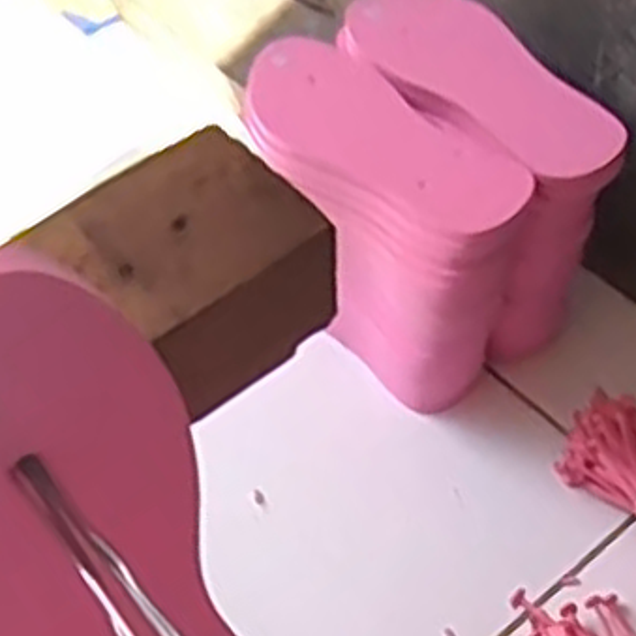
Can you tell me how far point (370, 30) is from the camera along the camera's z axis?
34.18 inches

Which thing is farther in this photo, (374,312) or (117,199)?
(374,312)

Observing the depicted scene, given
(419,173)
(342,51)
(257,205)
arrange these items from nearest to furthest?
(257,205) → (419,173) → (342,51)

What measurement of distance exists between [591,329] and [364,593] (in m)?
0.29

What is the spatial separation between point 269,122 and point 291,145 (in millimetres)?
27

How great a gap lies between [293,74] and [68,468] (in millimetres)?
618

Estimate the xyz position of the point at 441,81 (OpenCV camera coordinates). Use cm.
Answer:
(8.8, -16.6, 82.4)

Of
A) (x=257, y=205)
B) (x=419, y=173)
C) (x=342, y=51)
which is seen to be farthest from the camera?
(x=342, y=51)

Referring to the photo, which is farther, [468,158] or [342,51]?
[342,51]

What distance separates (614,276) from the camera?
3.189 feet

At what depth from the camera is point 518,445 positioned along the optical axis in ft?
2.96

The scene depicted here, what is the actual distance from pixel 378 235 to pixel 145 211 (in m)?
0.50

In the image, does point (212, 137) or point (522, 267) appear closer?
point (212, 137)

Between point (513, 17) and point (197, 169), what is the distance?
64.6 cm

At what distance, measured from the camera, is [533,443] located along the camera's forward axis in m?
0.90

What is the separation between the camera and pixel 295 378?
0.92m

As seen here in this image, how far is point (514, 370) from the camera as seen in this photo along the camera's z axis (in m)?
0.94

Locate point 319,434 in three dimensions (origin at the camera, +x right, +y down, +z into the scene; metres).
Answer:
(0.001, 0.093, 0.915)

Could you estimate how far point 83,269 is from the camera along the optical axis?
0.29m

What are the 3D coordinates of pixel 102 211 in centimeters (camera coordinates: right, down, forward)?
(-5.7, -2.8, 30.9)

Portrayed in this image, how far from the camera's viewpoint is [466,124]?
2.621 ft

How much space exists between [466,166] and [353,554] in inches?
12.68

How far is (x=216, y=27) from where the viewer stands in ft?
3.89
